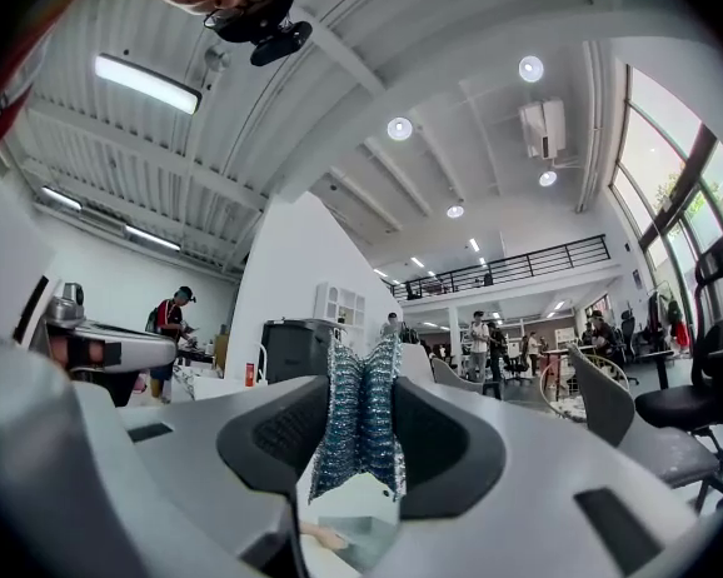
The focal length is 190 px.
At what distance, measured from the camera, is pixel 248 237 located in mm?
2585

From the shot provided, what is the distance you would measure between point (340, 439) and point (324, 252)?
11.189 ft

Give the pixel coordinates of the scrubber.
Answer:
(358,418)

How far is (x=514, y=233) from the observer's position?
4476mm

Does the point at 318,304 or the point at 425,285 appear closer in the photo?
the point at 318,304

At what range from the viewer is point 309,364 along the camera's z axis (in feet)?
4.33

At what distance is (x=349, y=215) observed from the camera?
6895 mm

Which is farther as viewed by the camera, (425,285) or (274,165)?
(425,285)

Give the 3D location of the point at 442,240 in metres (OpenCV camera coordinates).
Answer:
(2.716, -1.625, 5.977)

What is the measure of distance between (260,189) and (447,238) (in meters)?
5.63

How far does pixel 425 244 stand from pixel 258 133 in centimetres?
599.1

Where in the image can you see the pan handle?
(320, 537)

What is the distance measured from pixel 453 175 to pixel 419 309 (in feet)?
14.05

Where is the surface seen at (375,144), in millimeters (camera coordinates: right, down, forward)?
(374, -3907, 4370)

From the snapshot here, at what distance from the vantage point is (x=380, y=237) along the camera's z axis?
7801 mm

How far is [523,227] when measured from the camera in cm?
429.4

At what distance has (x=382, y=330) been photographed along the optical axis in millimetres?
4019

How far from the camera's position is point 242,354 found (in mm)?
1382

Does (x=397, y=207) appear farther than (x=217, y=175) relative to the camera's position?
Yes
